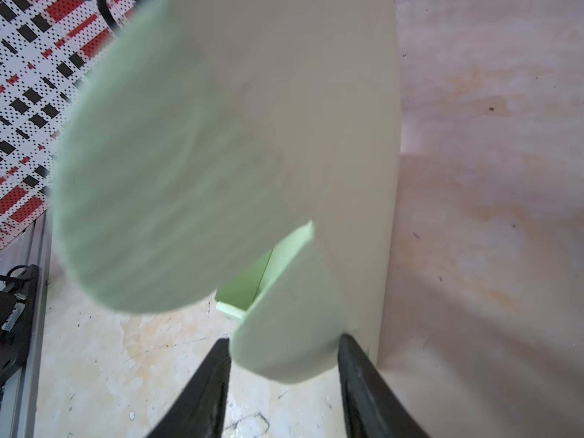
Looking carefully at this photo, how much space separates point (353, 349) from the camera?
0.086 meters

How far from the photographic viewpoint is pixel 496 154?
0.666ft

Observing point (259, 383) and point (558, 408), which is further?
point (259, 383)

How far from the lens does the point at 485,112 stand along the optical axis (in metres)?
0.227

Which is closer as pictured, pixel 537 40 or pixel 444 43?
pixel 537 40

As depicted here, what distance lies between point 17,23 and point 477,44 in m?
0.744

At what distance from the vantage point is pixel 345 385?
0.087 meters

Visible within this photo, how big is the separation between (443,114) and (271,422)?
0.286 metres

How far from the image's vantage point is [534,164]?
187mm

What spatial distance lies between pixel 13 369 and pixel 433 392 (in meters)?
0.455

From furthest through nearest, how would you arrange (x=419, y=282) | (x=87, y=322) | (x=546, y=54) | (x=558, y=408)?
(x=87, y=322), (x=546, y=54), (x=419, y=282), (x=558, y=408)

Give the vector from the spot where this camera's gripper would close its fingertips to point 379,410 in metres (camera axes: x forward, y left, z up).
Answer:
(-0.032, -0.027, 0.004)

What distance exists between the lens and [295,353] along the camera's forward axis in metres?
0.091

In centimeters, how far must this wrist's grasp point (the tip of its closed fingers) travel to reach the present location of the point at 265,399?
10.5

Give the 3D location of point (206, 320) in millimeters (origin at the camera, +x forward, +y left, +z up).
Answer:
(225, 80, -87)

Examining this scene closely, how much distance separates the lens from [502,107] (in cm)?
22.3

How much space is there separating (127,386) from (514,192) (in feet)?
1.149

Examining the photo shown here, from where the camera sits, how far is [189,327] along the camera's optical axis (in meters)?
0.228

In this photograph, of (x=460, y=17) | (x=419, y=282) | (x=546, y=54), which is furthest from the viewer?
(x=460, y=17)

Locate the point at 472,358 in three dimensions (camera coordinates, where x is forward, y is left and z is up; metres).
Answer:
(0.144, -0.100, -0.073)

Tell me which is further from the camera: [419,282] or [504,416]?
[419,282]

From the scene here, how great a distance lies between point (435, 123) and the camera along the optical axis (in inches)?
9.59

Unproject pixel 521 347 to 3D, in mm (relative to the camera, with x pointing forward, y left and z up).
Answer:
(139, -123, -65)

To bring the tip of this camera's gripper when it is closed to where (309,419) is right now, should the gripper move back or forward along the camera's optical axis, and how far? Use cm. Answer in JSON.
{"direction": "forward", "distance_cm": 6.2}

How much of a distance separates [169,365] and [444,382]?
21.0 cm

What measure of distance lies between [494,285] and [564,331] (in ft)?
0.108

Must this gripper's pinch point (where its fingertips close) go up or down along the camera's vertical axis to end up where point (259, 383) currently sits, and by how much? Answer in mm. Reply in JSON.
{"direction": "down", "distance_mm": 63}
